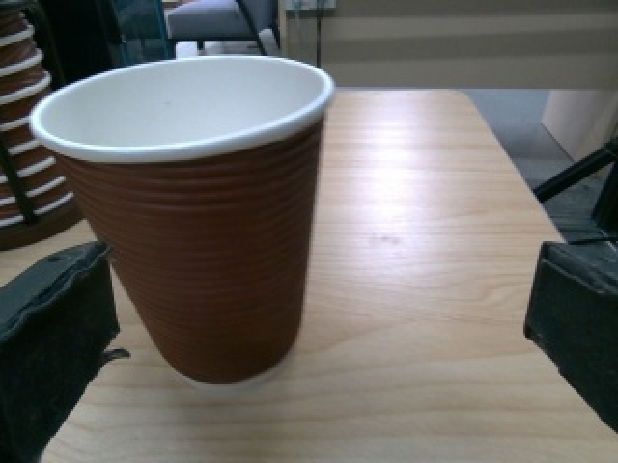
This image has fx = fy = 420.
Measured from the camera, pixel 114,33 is 151.1 centimeters away.
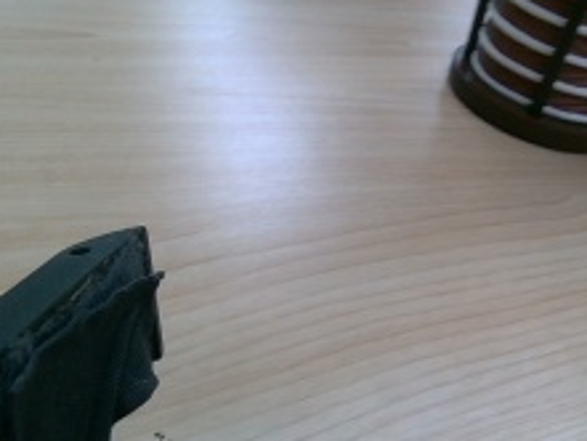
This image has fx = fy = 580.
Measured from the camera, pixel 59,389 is 7.0 centimeters away.
